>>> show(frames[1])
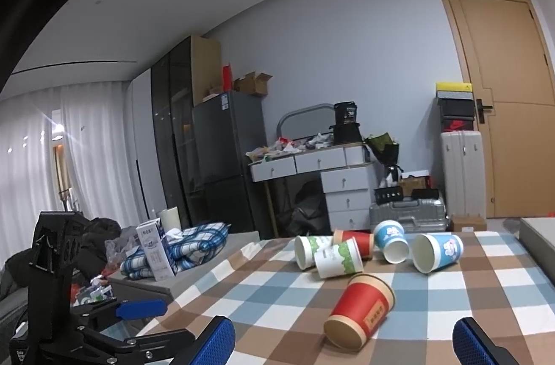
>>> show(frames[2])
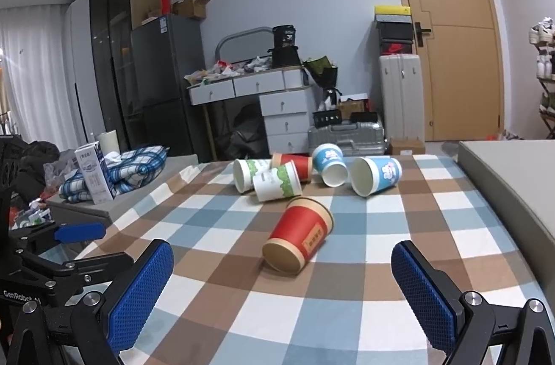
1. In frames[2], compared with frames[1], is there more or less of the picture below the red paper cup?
More.
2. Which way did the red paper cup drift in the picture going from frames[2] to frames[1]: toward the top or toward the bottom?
Toward the bottom.
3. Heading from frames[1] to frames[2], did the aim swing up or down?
Down.
